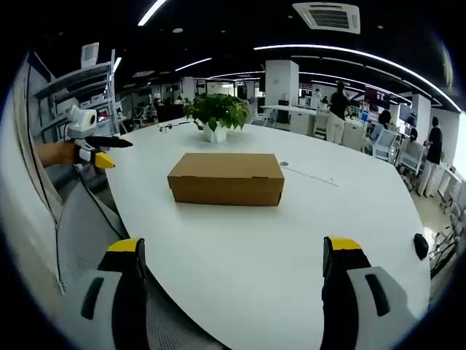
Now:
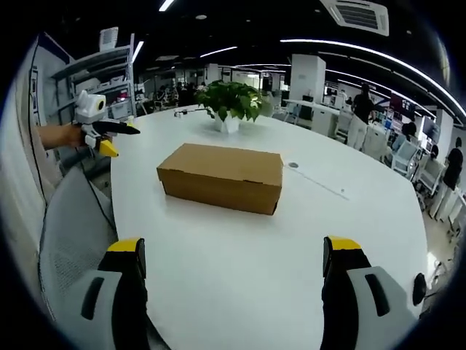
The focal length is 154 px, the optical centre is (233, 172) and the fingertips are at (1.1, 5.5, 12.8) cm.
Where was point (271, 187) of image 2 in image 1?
[276, 180]
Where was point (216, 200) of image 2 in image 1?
[223, 200]
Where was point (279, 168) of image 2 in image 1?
[277, 164]
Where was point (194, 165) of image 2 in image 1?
[203, 170]
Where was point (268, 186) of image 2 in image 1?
[273, 179]
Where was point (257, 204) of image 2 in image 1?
[262, 198]
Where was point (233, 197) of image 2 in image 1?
[239, 195]
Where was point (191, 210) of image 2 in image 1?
[203, 212]
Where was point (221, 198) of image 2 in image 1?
[228, 197]
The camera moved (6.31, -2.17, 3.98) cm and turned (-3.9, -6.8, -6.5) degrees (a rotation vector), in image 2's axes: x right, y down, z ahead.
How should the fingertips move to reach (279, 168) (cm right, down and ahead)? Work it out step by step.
In image 1: (277, 164)
Lens distortion: small
With the camera's turn undone = (277, 164) rotated by (3.9, 6.8, 6.5) degrees = (299, 159)
Shift in x = 299 - 279 = 20 px
Pixels from centre = 299 - 233 = 66 px
Depth = (focal length * move right - pixels from centre * move ahead) / shift = (154 * 6.31 - 66 * 3.98) / 20 = (971.74 - 262.68) / 20 = 709.06 / 20 = 35.5 cm
Right of the camera: about 10.8 cm
Down from the camera: about -1.0 cm
Offset = (right, down, depth) - fingertips = (10.8, -1.0, 35.5) - (1.1, 5.5, 12.8) = (9.7, -6.5, 22.7) cm
Would closing now pinch that exact spot? no
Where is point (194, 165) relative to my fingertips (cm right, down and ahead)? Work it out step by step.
In image 1: (203, 170)
Lens distortion: small
With the camera's turn undone = (203, 170) rotated by (3.9, 6.8, 6.5) degrees = (223, 157)
Shift in x = 223 - 194 = 29 px
Pixels from centre = 223 - 233 = -10 px
Depth = (focal length * move right - pixels from centre * move ahead) / shift = (154 * 6.31 - (-10) * 3.98) / 29 = (971.74 - (-39.8)) / 29 = 1011.54 / 29 = 34.9 cm
Right of the camera: about -9.2 cm
Down from the camera: about -1.7 cm
Offset = (right, down, depth) - fingertips = (-9.2, -1.7, 34.9) - (1.1, 5.5, 12.8) = (-10.3, -7.2, 22.1) cm
Would closing now pinch that exact spot? no
